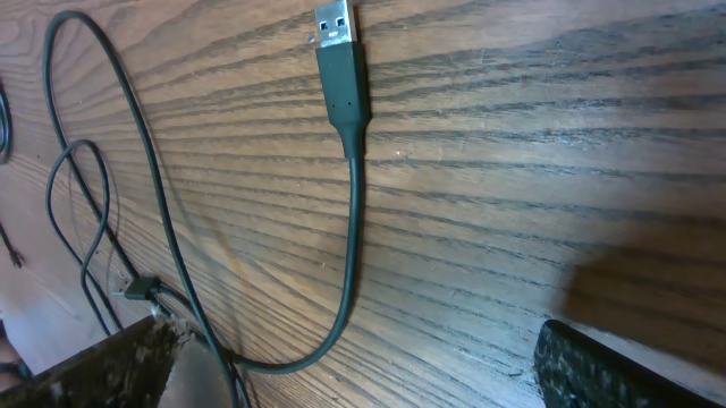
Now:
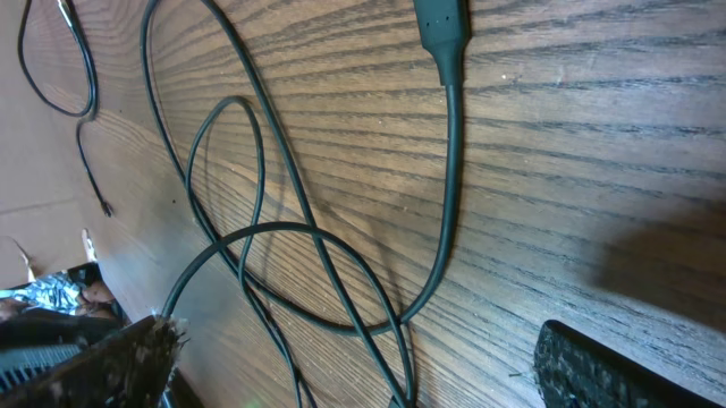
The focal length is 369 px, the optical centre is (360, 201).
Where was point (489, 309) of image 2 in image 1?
[401, 357]
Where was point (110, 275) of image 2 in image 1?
[17, 333]
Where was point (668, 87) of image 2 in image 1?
[515, 171]
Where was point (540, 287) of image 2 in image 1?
[440, 334]
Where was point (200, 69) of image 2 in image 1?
[127, 123]
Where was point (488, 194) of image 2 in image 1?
[392, 252]
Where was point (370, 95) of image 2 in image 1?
[289, 160]
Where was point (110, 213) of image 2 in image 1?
[21, 264]
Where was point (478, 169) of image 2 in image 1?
[382, 230]
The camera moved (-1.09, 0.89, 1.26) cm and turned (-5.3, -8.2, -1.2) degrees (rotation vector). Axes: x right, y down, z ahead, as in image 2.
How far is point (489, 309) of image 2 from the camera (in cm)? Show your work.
Same point in image 1: (401, 357)
Lens distortion: small
With the camera's turn undone = (401, 357) rotated by (5.3, 8.2, 1.2) degrees = (450, 323)
Disparity in x = 450 - 489 = -39 px
Pixels from centre = 450 - 360 = 90 px
Depth = (focal length · move right - pixels from centre · move ahead) / disparity = (369 · (-1.09) - 90 · 1.26) / (-39) = (-402.21 - 113.4) / (-39) = -515.61 / (-39) = 13.2 cm
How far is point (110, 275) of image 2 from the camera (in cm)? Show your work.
Same point in image 1: (17, 333)
Lens distortion: small
With the camera's turn undone = (17, 333) rotated by (5.3, 8.2, 1.2) degrees = (109, 278)
Disparity in y = 278 - 275 = 3 px, too small to triangulate
Depth ≈ 71.0 cm
